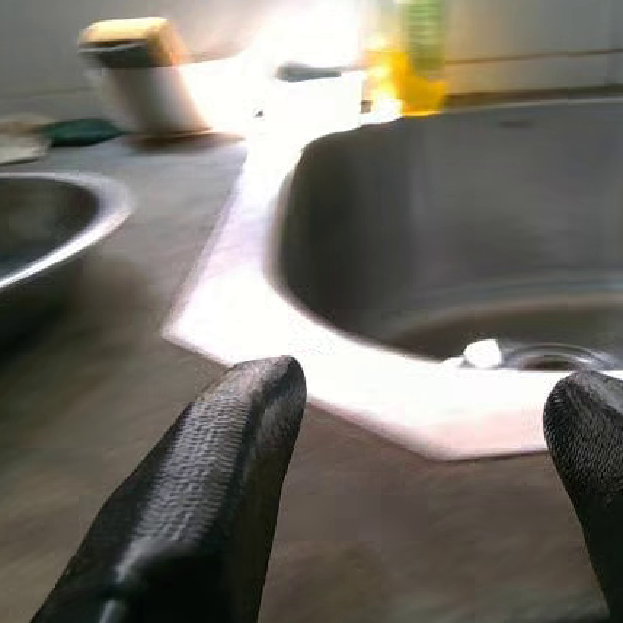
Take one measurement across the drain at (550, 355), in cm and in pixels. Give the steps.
Actual size ≈ 13.4 cm
Edges: (463, 353), (613, 358)
Size in pixels = √((613 - 463)² + (358 - 353)²) = 150 px
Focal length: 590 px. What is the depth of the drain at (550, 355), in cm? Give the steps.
Depth = focal length · actual size / size in pixels = 590 · 13.4 / 150 = 52.7 cm
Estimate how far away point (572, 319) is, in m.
0.573
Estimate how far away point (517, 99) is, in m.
0.554
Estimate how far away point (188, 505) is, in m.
0.061
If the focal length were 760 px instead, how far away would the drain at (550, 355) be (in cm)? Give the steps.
Depth = focal length · actual size / size in pixels = 760 · 13.4 / 150 = 67.9 cm
